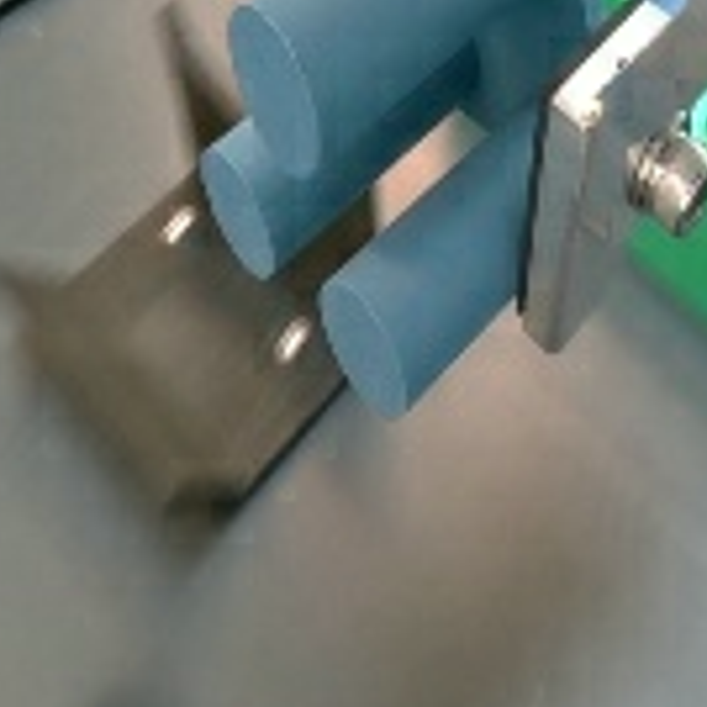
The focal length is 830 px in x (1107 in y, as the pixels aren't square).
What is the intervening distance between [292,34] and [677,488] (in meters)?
0.249

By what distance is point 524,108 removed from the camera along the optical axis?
0.455ft

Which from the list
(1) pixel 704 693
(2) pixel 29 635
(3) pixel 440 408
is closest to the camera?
(1) pixel 704 693

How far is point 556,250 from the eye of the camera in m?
0.113

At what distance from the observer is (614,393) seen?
32.9 centimetres

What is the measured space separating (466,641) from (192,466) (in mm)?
107

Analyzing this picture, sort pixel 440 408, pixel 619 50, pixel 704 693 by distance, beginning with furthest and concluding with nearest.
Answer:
pixel 440 408, pixel 704 693, pixel 619 50

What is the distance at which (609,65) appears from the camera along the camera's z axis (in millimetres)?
100

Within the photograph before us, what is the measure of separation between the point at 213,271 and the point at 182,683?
0.449 feet

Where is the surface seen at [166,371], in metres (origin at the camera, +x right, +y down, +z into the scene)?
(-0.076, 0.006, 0.342)

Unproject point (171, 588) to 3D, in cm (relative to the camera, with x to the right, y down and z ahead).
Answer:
(-6.5, 6.4, 30.4)

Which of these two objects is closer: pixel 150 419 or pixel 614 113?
pixel 614 113

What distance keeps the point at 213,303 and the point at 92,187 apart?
0.314 ft

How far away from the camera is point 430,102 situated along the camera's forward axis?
0.145m

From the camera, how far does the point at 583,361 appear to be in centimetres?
33.8

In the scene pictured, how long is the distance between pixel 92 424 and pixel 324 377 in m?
0.095

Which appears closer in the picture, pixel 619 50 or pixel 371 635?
pixel 619 50

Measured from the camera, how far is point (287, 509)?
0.315 m

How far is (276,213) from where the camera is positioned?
137 mm

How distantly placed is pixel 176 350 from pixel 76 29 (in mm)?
203

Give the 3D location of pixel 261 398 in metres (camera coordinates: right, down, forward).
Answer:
(-0.036, 0.013, 0.332)

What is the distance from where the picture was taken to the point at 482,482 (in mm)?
314

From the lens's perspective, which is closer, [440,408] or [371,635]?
[371,635]
